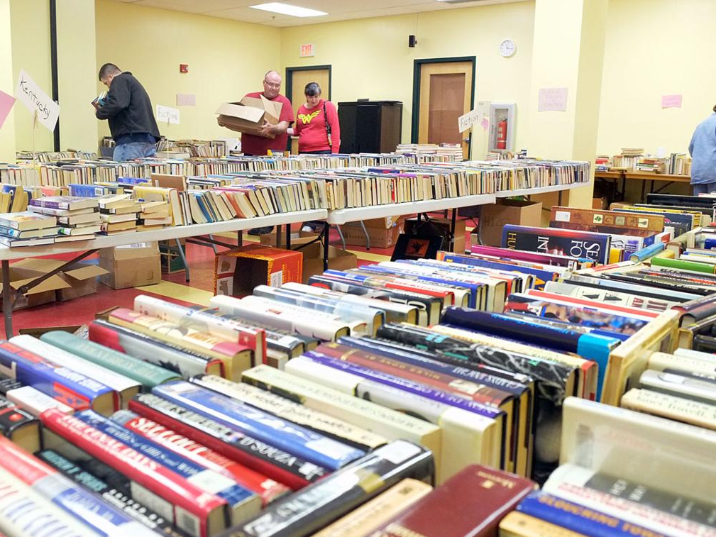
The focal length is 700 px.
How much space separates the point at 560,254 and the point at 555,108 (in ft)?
14.2

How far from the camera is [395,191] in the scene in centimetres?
459

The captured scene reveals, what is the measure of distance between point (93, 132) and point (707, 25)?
7516 mm

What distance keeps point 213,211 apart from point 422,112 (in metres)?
8.12

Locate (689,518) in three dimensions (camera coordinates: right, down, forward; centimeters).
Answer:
(37, 28, 79)

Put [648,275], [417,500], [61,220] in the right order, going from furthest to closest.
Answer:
[61,220]
[648,275]
[417,500]

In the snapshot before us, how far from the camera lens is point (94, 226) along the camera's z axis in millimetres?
3151

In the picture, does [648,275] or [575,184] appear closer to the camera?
[648,275]

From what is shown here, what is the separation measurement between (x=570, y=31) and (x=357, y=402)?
5951mm

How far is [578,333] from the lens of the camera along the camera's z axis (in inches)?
46.0

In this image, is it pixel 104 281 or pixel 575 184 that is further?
pixel 575 184

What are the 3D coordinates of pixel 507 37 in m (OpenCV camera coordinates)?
(2.17, -3.36, 10.25)

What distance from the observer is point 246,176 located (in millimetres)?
4606

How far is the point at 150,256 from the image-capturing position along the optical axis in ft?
17.2

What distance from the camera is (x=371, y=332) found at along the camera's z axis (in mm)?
1288

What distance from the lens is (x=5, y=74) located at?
19.8 feet

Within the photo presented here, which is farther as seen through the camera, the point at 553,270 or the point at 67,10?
the point at 67,10

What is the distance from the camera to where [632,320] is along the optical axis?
1.30 m

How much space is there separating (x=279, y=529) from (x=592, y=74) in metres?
6.51

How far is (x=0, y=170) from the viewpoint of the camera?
15.9 ft

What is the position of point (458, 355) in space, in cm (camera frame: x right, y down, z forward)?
(16, 14, 114)

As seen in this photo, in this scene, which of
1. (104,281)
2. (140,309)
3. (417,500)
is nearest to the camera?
(417,500)

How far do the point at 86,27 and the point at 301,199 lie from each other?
16.3 feet
